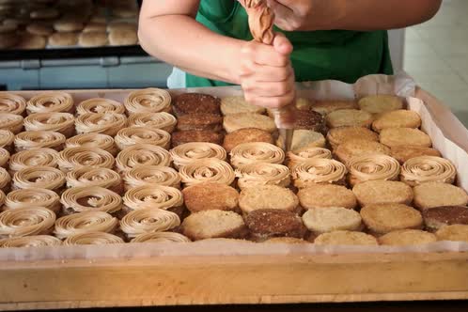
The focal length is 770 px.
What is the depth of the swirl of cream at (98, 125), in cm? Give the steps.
Opposite edges: (75, 121), (127, 124)
True size ≈ 15.7 cm
Size in pixels = √((127 − 75)² + (124 − 121)²) = 52 px
Distance = focal length × true size ÷ size in pixels = 770 × 15.7 ÷ 52 = 232.5 cm
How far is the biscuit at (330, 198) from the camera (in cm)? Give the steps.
Opposite edges: (297, 196), (355, 195)
True size ≈ 14.6 cm
Size in pixels = √((355 − 297)² + (196 − 195)²) = 58 px
Distance = focal length × true size ÷ size in pixels = 770 × 14.6 ÷ 58 = 193.8 cm
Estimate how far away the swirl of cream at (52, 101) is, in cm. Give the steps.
Opposite edges: (26, 103), (74, 101)
True size ≈ 15.1 cm
Size in pixels = √((74 − 26)² + (103 − 101)²) = 48 px
Distance = focal length × true size ÷ size in pixels = 770 × 15.1 ÷ 48 = 242.2 cm
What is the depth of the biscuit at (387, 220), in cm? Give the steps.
Opposite edges: (362, 219), (422, 216)
True size ≈ 14.4 cm
Size in pixels = √((422 − 362)² + (219 − 216)²) = 60 px
Distance = focal length × true size ÷ size in pixels = 770 × 14.4 ÷ 60 = 184.8 cm
